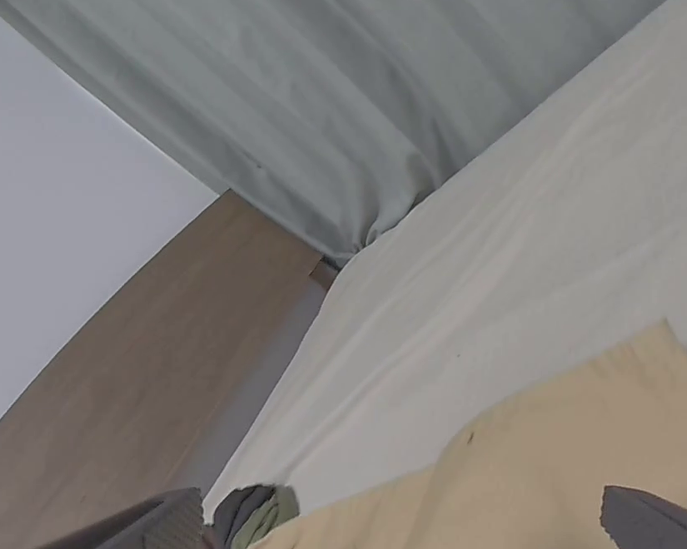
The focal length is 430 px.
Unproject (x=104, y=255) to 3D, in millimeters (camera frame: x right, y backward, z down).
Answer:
(-683, -1165, -53)

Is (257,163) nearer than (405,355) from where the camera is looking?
No

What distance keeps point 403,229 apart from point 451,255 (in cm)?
45.2

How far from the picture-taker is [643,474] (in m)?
0.151

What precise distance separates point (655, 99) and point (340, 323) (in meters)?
0.747

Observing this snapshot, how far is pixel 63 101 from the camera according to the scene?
1.326 m

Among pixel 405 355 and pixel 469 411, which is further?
pixel 405 355

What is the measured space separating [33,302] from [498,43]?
129.6cm

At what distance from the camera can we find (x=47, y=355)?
3.152ft

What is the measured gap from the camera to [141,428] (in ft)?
3.134

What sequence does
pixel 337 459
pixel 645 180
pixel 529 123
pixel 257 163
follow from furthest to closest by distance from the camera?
pixel 257 163 → pixel 529 123 → pixel 337 459 → pixel 645 180

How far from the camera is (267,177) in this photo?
54.52 inches

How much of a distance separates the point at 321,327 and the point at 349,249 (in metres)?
0.380

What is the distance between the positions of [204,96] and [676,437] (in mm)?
1388

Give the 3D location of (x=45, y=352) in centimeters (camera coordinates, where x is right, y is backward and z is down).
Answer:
(-74.3, -96.1, 18.8)

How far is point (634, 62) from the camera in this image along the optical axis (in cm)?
55.2

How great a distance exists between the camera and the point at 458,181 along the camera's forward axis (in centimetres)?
99.6

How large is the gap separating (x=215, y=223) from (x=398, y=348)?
0.935 metres

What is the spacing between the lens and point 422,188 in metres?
1.156

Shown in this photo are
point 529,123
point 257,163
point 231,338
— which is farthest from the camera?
point 257,163

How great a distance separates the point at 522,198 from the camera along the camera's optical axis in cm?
57.2

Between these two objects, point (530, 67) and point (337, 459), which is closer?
point (337, 459)

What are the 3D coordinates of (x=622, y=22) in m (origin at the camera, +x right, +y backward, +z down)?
(0.570, -0.710, -0.536)
